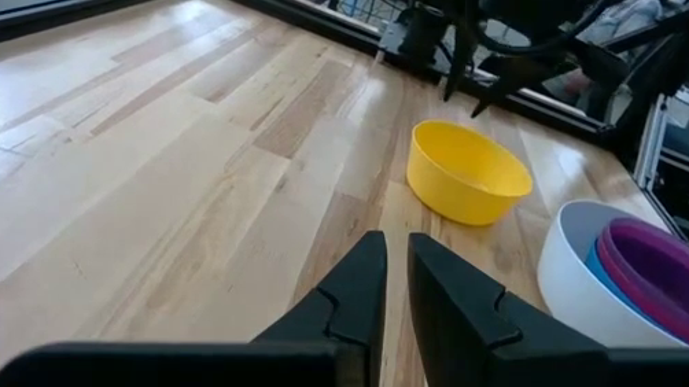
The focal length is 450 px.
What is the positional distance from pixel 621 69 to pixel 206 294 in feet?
1.053

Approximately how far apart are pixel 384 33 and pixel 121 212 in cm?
61.5

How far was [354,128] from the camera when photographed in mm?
487

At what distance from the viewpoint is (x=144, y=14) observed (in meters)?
0.545

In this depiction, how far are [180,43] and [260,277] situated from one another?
0.358m

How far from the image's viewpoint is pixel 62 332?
206 millimetres

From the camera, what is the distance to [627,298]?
0.292 meters

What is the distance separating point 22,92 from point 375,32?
0.576 m

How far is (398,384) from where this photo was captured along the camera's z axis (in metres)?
0.247

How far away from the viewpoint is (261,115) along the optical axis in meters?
0.435

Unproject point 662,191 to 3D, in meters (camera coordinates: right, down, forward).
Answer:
(0.609, -0.004, 0.824)

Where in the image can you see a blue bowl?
[596, 265]

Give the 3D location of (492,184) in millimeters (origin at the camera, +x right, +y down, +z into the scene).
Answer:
(150, -9, 447)

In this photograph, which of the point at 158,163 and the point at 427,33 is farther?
the point at 427,33

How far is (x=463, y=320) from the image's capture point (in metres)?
0.067

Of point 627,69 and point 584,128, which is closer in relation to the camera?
point 627,69

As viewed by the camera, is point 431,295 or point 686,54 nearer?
point 431,295

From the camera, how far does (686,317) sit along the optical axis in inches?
10.56
